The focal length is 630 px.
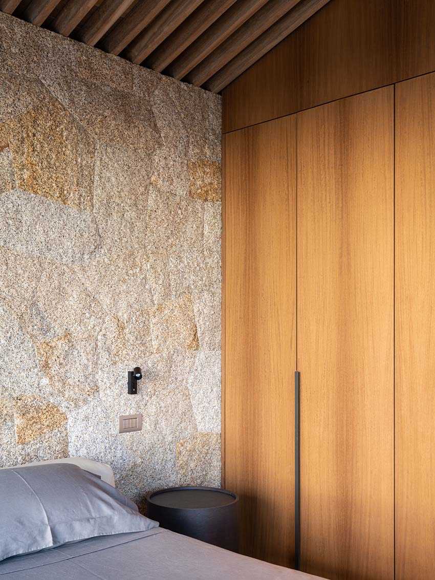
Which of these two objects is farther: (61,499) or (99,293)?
(99,293)

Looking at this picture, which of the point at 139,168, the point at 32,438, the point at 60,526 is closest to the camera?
the point at 60,526

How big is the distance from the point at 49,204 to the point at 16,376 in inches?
29.1

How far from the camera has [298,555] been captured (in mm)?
2938

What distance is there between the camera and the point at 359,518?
2.72 m

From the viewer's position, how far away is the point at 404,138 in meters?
2.62

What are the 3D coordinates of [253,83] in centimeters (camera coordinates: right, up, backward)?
(19, 107, -326)

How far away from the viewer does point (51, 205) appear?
270 cm

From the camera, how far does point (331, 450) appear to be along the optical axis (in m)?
2.83

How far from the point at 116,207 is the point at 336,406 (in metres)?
1.36

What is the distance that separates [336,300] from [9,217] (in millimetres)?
1454

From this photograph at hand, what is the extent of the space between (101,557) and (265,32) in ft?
8.01

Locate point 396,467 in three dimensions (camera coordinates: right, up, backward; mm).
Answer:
(742, -732, -2598)

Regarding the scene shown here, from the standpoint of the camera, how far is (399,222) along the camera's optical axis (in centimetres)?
262

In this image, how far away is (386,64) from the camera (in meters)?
2.69

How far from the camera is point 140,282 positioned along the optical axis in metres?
3.02

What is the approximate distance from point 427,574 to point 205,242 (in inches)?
72.4

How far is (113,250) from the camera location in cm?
292

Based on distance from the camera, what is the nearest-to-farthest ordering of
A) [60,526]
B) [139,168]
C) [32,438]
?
1. [60,526]
2. [32,438]
3. [139,168]

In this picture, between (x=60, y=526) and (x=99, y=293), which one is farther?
(x=99, y=293)

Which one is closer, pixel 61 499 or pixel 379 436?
pixel 61 499

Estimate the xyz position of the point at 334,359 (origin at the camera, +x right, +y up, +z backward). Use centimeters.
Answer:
(53, -31, -284)

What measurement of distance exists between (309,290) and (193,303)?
0.63 m
